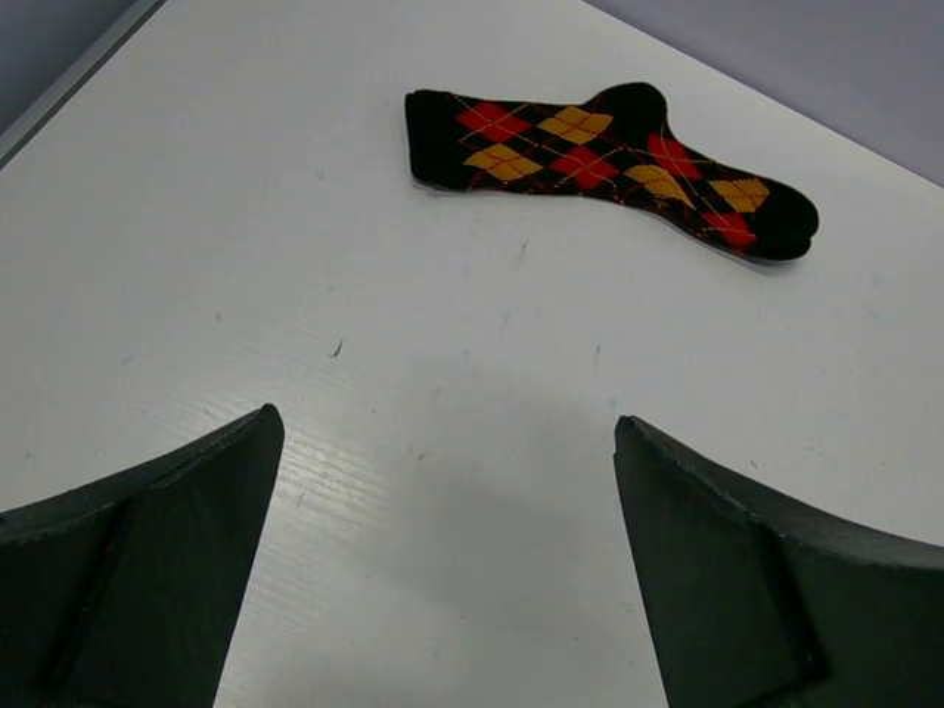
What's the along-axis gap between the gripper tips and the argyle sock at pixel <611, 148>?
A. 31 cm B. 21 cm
A.
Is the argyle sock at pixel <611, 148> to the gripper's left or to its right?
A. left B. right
B.
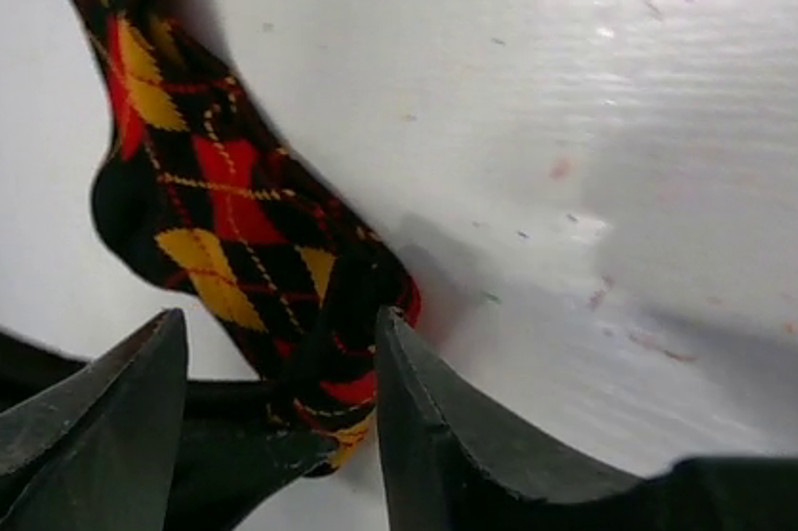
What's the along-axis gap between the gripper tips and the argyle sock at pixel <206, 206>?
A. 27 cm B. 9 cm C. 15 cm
B.
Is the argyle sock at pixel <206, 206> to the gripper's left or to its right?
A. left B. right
A.
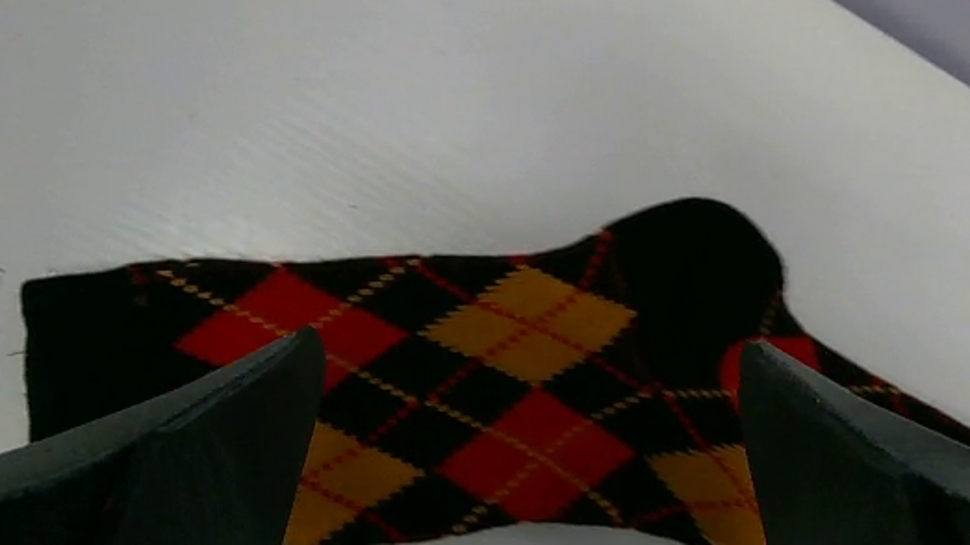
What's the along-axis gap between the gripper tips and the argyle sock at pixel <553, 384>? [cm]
2 cm
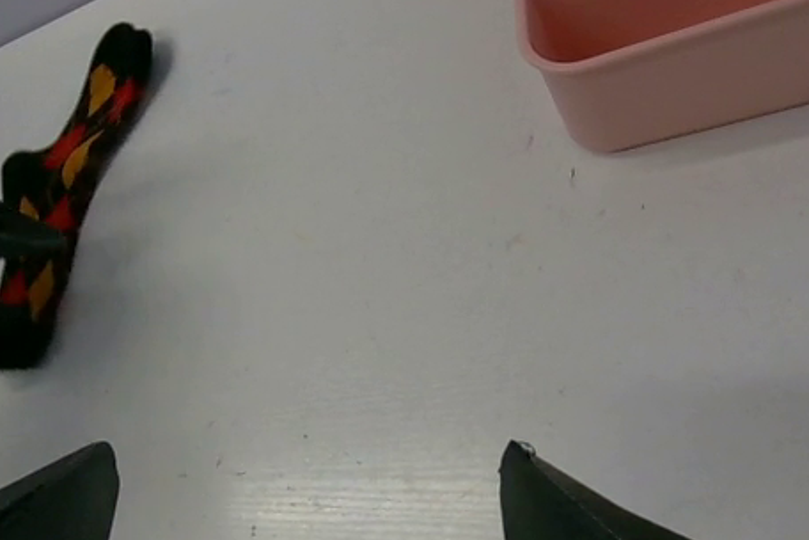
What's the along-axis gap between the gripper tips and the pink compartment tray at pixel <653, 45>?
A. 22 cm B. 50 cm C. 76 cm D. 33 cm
A.
